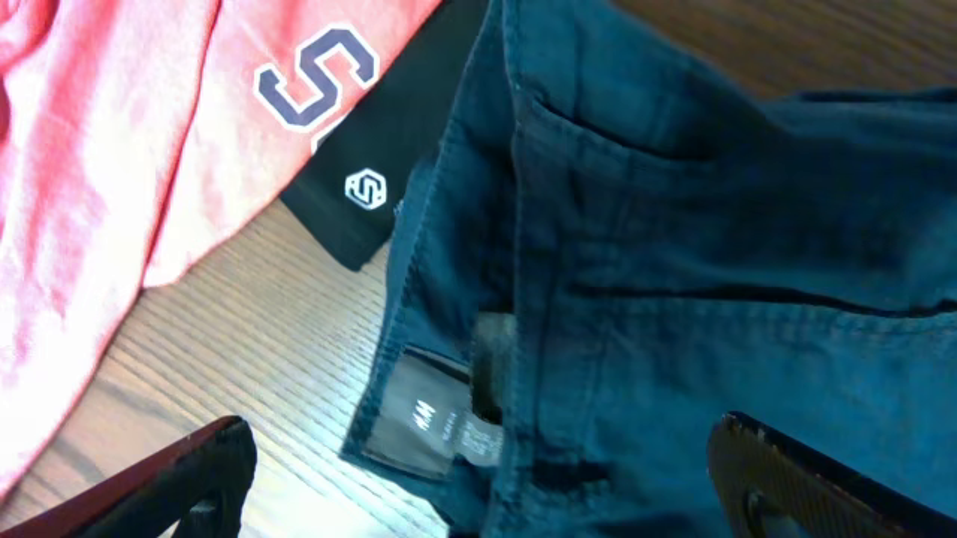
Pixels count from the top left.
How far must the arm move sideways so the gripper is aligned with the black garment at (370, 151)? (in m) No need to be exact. left by 0.05
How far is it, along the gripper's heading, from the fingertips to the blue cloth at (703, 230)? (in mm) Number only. 107
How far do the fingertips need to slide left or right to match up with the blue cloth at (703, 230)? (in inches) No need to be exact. right by 3
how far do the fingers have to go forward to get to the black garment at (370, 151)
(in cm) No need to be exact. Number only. 14
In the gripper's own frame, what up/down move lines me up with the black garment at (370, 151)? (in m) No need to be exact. up by 0.03
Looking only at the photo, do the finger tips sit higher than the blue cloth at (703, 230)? no
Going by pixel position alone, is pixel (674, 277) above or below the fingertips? above
